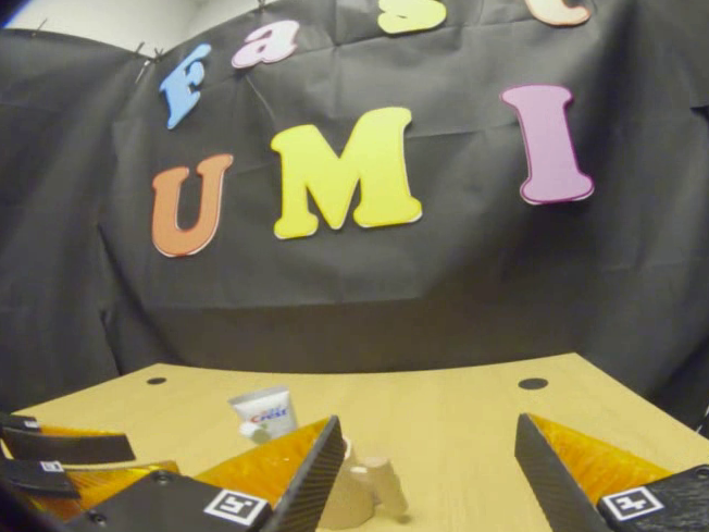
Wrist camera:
What's the depth to the point at column 318, row 512?
A) 9.4 cm
B) 4.5 cm
C) 2.1 cm
Answer:
A
The point at column 540, row 76 and the point at column 199, row 423: which of them is farther from the lens?
A) the point at column 540, row 76
B) the point at column 199, row 423
Answer:
A
please estimate depth for the point at column 275, row 461
A) 10.5 cm
B) 6.3 cm
Answer:
A
farther from camera: the point at column 322, row 281 than the point at column 639, row 449?
A) No
B) Yes
Answer:
B
